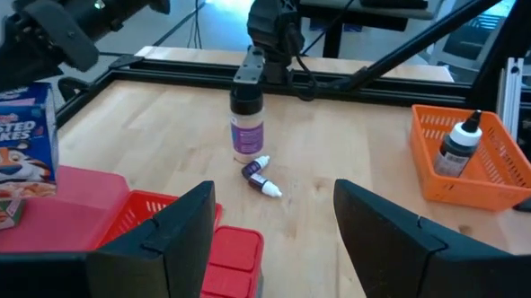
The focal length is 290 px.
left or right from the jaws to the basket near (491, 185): Right.
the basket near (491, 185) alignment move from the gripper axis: 0.267 metres to the right, then 0.105 metres down.
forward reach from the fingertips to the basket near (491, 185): 0.192 metres.
